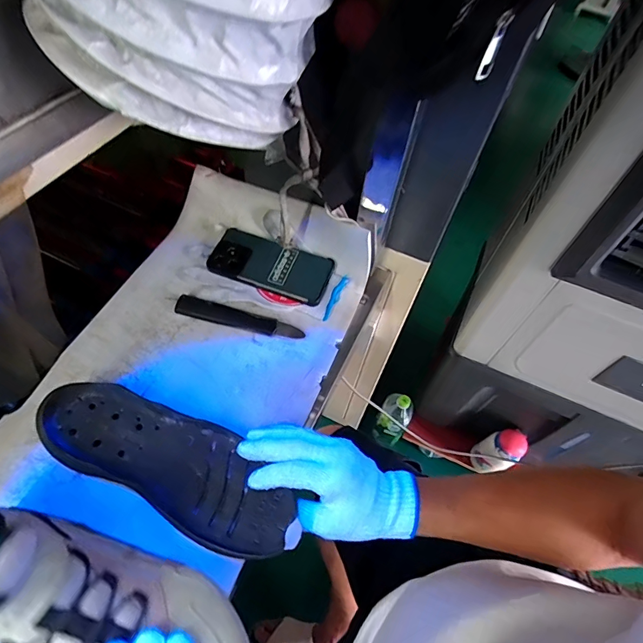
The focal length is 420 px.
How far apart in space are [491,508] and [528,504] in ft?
0.117

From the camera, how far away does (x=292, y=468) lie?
40.5 cm

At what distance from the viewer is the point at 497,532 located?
42.3 centimetres

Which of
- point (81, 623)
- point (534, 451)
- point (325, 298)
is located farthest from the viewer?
point (534, 451)

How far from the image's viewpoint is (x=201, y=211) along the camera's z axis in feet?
2.086

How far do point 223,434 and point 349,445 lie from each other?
13.4cm

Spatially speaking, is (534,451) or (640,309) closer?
(640,309)

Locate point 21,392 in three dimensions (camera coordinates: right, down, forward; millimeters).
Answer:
(-333, 79, 467)

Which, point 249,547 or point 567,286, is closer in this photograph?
point 249,547

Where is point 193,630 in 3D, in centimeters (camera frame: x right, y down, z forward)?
(-9.5, 22.9, 31.2)

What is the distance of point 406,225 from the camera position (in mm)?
593

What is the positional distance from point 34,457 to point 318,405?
0.306 metres

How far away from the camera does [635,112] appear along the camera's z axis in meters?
0.468

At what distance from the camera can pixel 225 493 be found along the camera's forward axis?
425 mm

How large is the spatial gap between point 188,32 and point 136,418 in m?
0.353

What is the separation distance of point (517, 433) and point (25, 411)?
97.1 cm

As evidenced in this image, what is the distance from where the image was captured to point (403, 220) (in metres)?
0.586

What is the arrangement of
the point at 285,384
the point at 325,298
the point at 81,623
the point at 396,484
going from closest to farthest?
the point at 81,623, the point at 396,484, the point at 285,384, the point at 325,298

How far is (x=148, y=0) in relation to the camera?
258mm

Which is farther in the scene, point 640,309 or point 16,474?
point 640,309

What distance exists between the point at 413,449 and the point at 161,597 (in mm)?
959

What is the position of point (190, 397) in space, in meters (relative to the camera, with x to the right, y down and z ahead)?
(-0.154, 0.089, 0.495)

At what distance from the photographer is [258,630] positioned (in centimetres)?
90.8
